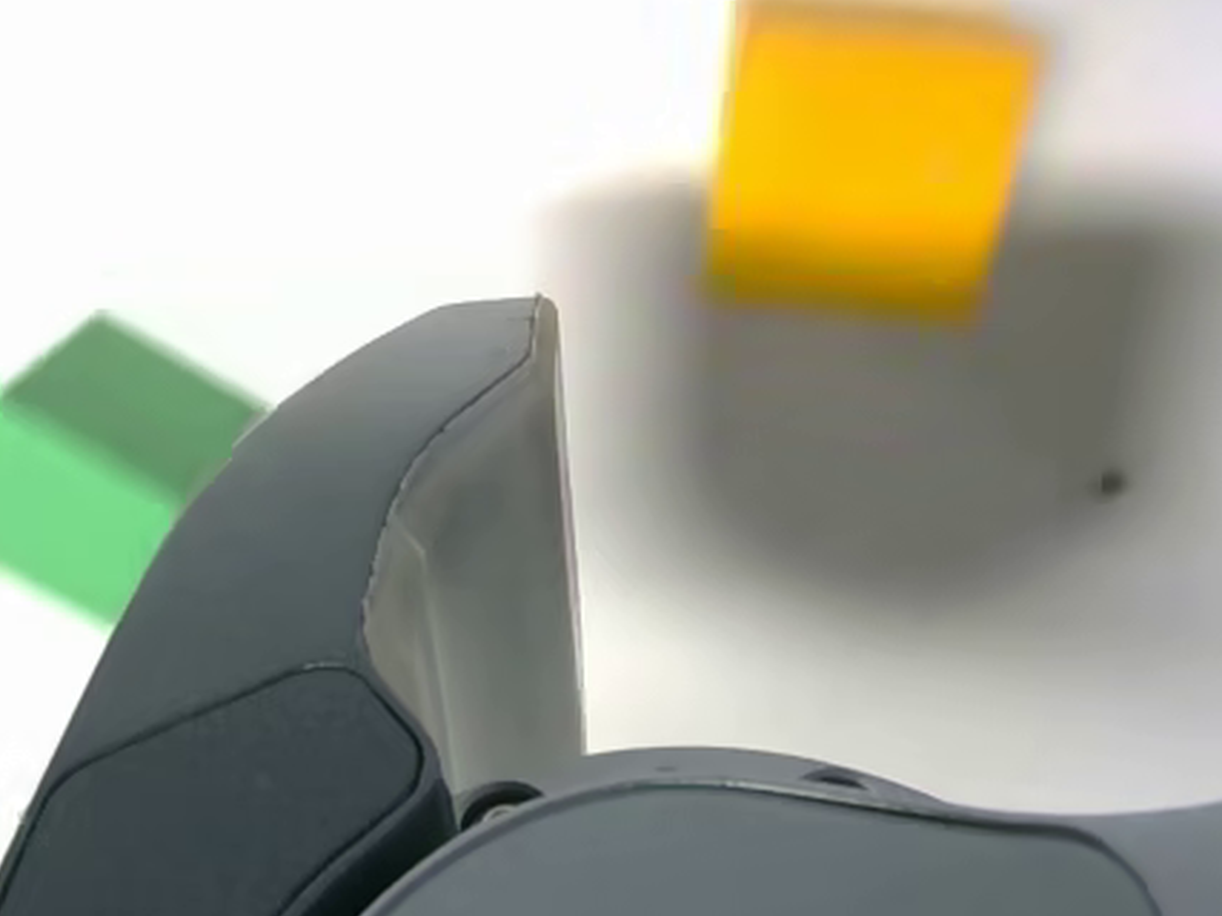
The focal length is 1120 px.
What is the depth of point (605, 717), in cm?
26.7
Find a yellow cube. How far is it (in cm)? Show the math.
Location: (877, 153)
Edge pixels: (716, 134), (1018, 166)
Apparent span = √((1018 − 716)² + (166 − 134)²) = 304 px
Real span ≈ 4.1 cm
Distance = focal length × real span / apparent span = 1120 × 4.1 / 304 = 15.1 cm
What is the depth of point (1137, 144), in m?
0.185
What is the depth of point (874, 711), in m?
0.254
